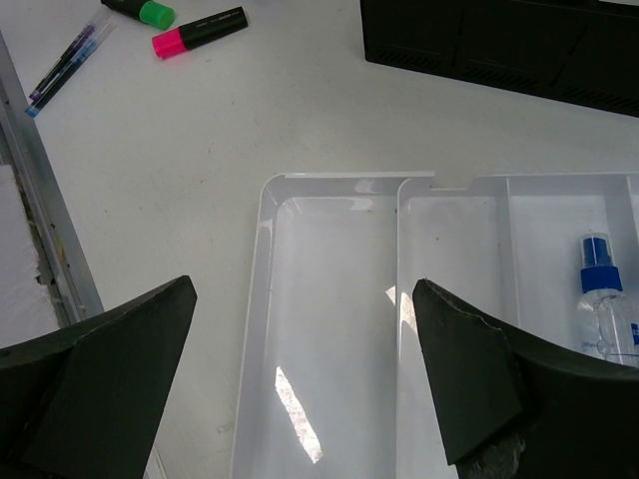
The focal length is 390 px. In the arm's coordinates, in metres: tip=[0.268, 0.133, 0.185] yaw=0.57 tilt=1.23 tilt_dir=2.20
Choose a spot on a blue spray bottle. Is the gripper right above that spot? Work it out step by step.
Blue spray bottle: pixel (599, 299)
Going straight down, the gripper lands at: (346, 337)
Gap right in the picture: about 0.173 m
Gap up in the picture: about 0.018 m
Picture right, in the arm's axes = (cos(yaw), sin(yaw)) = (cos(0.57), sin(0.57)) = (0.842, 0.540)
Picture up, in the arm's axes = (-sin(yaw), cos(yaw)) = (-0.540, 0.842)
Move = gap right * picture right + gap up * picture up = 0.173 * (0.842, 0.540) + 0.018 * (-0.540, 0.842) = (0.136, 0.109) m
New position = tip + move = (0.268, 0.133) + (0.136, 0.109) = (0.404, 0.242) m
Distance to move = sqrt(0.136^2 + 0.109^2) = 0.174 m
Lined up (within 0.02 m)? 0.174 >= 0.02, so no
